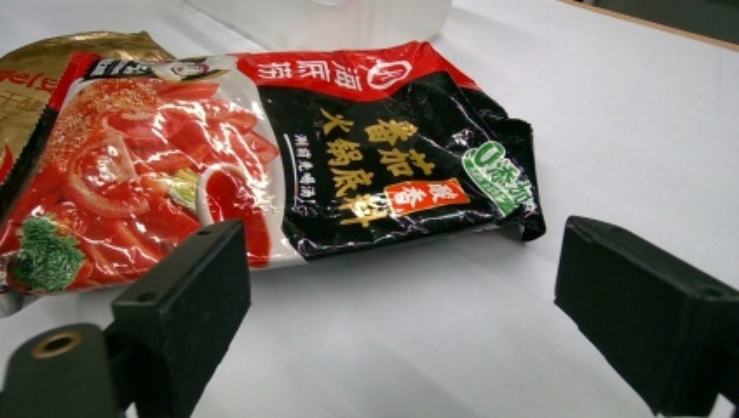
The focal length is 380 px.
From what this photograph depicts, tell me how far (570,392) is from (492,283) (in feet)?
0.155

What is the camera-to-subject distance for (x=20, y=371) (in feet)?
0.170

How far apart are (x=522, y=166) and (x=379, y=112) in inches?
3.04

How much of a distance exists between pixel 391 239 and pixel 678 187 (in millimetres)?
173

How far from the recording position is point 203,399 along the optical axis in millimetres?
126

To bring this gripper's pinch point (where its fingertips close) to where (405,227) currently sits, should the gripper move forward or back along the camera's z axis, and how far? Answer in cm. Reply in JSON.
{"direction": "forward", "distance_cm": 3.1}

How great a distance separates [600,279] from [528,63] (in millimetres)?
251

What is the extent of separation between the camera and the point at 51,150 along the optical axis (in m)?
0.147

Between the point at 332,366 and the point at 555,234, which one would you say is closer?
the point at 332,366

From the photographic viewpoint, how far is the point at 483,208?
0.148 m

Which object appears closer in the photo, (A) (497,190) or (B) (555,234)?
(A) (497,190)

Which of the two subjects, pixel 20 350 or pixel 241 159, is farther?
pixel 241 159

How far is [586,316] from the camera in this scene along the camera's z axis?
85mm

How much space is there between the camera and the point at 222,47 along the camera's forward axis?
11.21 inches

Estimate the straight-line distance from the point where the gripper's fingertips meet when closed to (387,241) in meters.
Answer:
0.029

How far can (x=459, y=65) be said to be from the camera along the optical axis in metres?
0.279

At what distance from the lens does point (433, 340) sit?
142 mm

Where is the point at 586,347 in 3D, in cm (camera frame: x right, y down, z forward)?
(8.3, 5.3, 14.3)

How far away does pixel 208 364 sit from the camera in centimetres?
7.3

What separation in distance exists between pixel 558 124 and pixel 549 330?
0.143 metres

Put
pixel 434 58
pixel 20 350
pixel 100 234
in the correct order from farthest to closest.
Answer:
pixel 434 58
pixel 100 234
pixel 20 350

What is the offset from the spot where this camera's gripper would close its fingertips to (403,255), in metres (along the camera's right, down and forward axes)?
(0.006, 0.014, 0.055)

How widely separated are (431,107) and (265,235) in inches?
4.18

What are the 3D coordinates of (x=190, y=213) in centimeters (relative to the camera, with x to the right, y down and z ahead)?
(-6.5, 0.2, 13.7)

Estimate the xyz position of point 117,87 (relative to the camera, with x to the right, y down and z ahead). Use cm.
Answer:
(-11.2, -5.4, 16.8)

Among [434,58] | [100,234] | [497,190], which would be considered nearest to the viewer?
[100,234]

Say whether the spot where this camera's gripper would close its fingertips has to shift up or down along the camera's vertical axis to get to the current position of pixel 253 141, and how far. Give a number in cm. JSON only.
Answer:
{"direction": "up", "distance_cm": 3.6}
